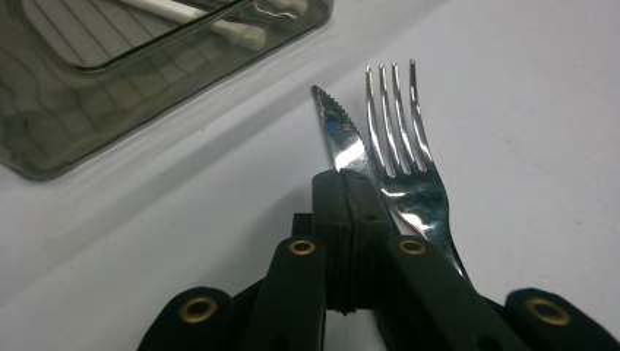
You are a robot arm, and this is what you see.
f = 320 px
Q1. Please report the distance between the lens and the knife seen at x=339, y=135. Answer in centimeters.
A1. 13.0 centimeters

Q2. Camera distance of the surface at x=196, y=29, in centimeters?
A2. 11.2 centimeters

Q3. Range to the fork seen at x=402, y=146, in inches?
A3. 5.1 inches

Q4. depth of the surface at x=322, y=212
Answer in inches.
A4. 3.1 inches

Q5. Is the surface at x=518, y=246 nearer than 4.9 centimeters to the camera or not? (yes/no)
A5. no

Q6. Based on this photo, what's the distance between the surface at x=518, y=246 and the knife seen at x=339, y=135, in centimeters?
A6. 7.7 centimeters

